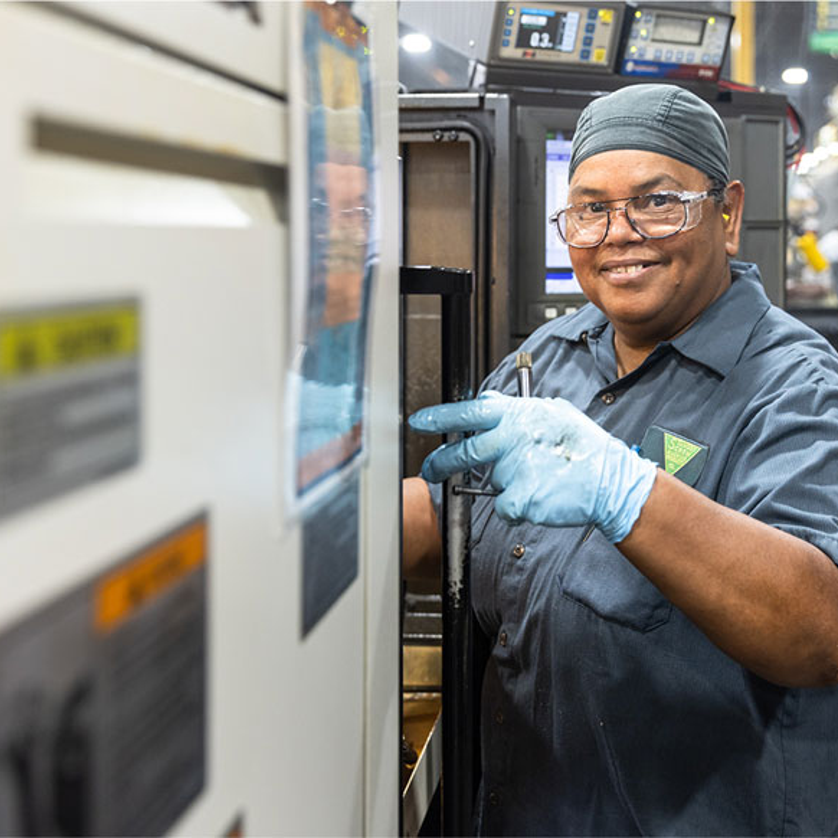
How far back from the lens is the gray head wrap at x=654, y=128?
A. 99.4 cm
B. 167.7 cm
B. 167.7 cm
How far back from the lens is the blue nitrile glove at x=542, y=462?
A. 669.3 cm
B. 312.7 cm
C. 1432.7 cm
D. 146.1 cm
D. 146.1 cm
